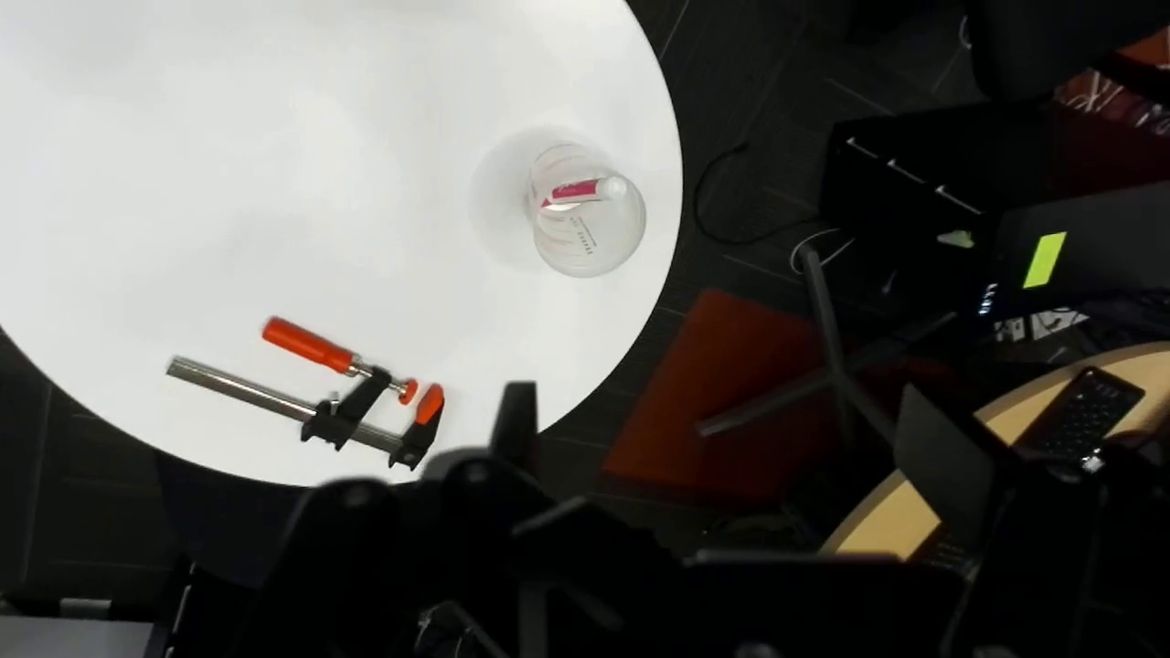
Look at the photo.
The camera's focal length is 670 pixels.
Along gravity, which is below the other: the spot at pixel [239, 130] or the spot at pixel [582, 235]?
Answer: the spot at pixel [239, 130]
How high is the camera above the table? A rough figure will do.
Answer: 58 cm
